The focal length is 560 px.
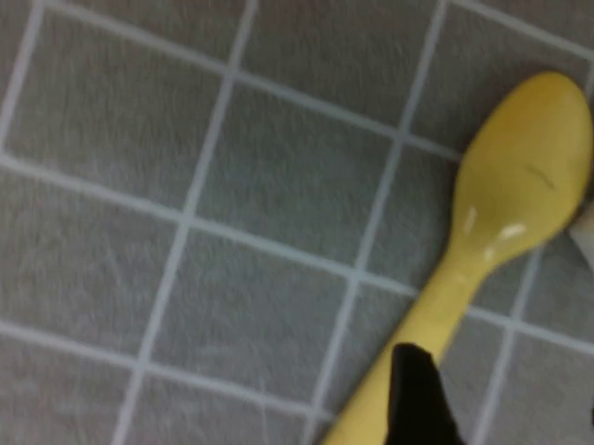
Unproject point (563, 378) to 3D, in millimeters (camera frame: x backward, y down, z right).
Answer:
(-166, 42, 79)

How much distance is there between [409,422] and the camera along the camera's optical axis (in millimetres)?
85

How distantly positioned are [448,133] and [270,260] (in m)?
0.062

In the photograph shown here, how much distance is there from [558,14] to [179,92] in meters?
0.109

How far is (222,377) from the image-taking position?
15.1 cm

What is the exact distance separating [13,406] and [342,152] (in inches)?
4.22

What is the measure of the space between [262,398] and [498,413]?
0.225 ft

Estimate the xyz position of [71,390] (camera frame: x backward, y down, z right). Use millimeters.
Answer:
(-145, 40, -57)

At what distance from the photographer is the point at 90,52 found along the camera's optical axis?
0.143 meters

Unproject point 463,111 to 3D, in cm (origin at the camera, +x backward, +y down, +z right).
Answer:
(-15.9, -3.5, 4.7)

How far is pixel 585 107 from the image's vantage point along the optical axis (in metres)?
0.157

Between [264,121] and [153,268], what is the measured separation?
0.049m

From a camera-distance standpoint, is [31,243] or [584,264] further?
[584,264]

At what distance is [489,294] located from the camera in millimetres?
162

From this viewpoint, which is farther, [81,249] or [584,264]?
[584,264]

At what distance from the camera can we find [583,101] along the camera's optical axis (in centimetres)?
15.8

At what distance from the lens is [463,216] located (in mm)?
152

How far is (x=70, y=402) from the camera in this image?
0.475 feet

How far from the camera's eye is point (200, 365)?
15.0 centimetres
